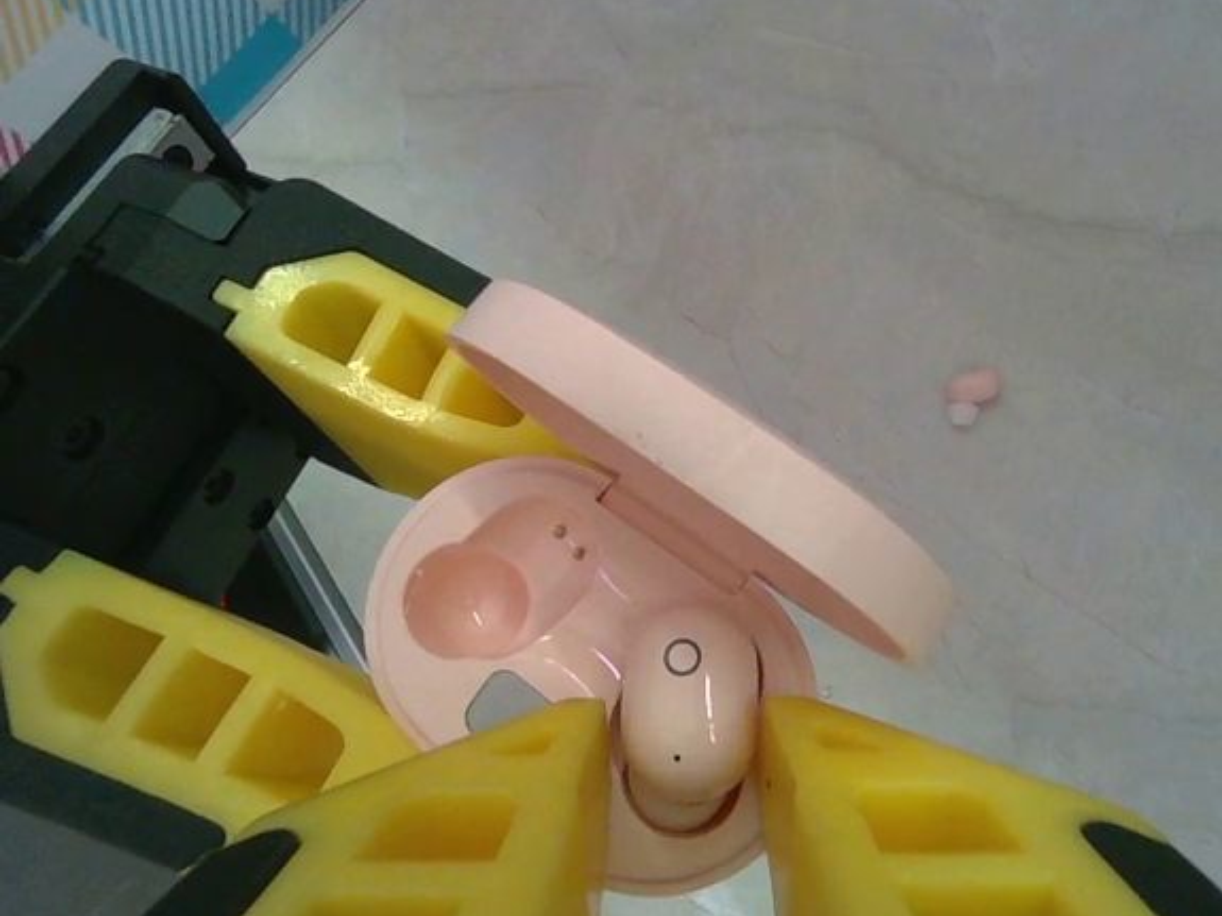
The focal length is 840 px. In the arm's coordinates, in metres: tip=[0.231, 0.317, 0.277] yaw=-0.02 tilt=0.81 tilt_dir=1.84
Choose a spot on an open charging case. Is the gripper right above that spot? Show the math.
Open charging case: at (479, 596)
Spot straight below the gripper: (683, 742)
Offset right in the image ≈ -0.029 m
Offset up in the image ≈ 0.017 m
Image right, in the arm's axes = (cos(yaw), sin(yaw)) = (cos(-0.02), sin(-0.02)) = (1.000, -0.020)
Image up, in the arm's axes = (-sin(yaw), cos(yaw)) = (0.020, 1.000)
Move = offset right × image right + offset up × image up = -0.029 × (1.000, -0.020) + 0.017 × (0.020, 1.000) = (-0.029, 0.018) m
Target = tip + move = (0.231, 0.317) + (-0.029, 0.018) = (0.202, 0.335) m
Distance to move = √((-0.029)² + 0.018²) = 0.034 m
Lined up (within 0.02 m)? 0.034 ≥ 0.02, so no
